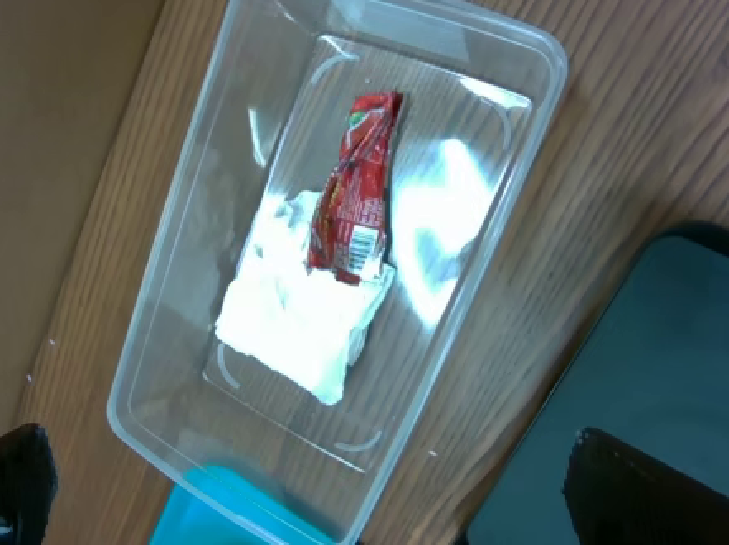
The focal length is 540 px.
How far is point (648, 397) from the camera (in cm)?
32.6
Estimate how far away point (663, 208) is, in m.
0.317
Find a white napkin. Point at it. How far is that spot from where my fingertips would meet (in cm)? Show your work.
Where the fingertips would meet: at (306, 455), depth ≈ 9.5 cm
White napkin: at (296, 317), depth ≈ 40.3 cm
Forward = object depth − fingertip depth = 40.3 − 9.5 = 30.8 cm
Right of the fingertips ≈ -0.8 cm
Down from the fingertips ≈ 0.9 cm
Total distance = √(forward² + right² + down²) = √(30.8² + (-0.8)² + 0.9²) = 30.8 cm
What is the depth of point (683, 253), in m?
0.313
